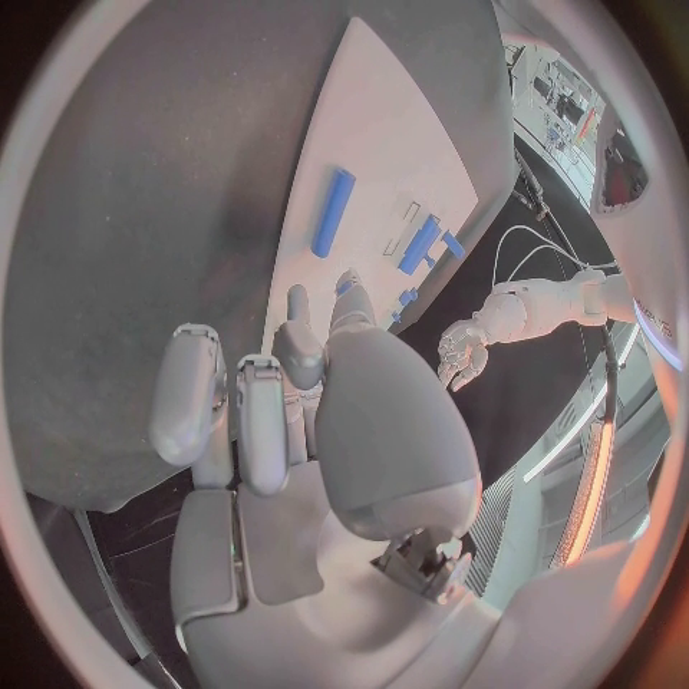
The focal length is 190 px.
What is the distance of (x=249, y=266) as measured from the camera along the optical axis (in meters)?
0.123

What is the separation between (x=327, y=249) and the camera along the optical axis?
13.1cm

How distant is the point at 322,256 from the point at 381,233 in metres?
0.084

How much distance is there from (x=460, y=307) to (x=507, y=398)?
46.5 cm

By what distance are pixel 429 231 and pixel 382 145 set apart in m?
0.111

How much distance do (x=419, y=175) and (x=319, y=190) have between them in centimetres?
11.5

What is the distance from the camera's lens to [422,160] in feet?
0.453

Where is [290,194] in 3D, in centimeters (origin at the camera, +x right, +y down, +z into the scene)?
(-2.8, -7.3, 10.2)

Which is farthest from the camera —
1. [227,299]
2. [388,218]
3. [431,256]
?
[431,256]

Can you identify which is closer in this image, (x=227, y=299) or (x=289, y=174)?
(x=289, y=174)

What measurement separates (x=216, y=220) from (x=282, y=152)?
0.152 ft

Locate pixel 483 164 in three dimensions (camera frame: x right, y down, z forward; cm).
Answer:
(23.1, -23.0, 20.4)

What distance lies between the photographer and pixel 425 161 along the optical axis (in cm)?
14.1

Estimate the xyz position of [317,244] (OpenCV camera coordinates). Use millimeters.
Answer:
(-14, -56, 128)

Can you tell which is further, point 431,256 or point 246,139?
point 431,256

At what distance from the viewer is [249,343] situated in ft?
0.599

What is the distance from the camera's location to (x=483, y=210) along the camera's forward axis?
363 millimetres

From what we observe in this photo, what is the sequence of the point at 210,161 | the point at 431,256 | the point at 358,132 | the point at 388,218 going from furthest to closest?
the point at 431,256
the point at 388,218
the point at 358,132
the point at 210,161

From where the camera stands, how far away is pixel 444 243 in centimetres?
32.4

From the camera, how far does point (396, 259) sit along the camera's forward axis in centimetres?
22.0

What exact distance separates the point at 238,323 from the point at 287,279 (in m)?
0.053

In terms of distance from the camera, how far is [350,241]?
6.53 inches

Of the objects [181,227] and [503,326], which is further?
[503,326]
